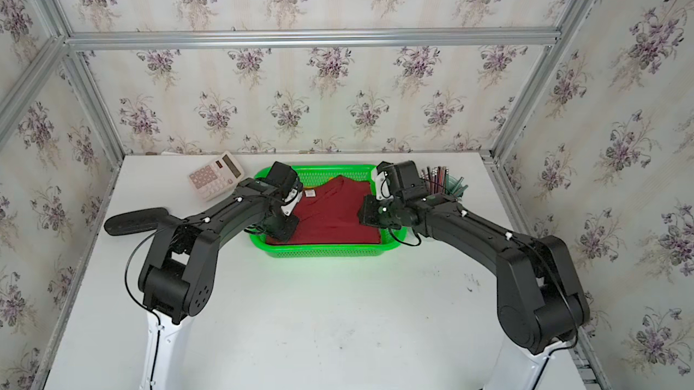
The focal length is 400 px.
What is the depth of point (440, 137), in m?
1.245
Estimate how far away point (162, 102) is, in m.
1.137
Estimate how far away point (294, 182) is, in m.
0.872
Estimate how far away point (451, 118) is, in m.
1.190
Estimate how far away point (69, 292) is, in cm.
99.3
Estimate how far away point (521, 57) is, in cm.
103.4
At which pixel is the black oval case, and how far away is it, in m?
(131, 221), 1.032 m
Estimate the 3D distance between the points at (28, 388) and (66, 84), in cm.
70.7
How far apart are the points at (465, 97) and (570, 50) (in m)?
0.264
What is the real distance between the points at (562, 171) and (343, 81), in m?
0.609
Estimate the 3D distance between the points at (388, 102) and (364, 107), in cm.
7.0
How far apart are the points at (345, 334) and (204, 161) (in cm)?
66.0
